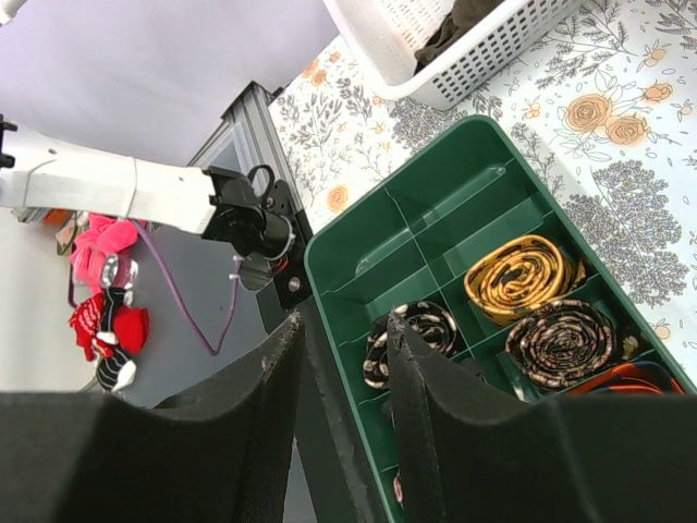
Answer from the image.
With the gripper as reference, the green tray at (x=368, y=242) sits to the right.
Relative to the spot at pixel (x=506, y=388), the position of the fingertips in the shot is higher.
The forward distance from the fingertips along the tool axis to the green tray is 26.1cm.
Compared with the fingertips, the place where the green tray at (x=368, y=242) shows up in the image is higher.
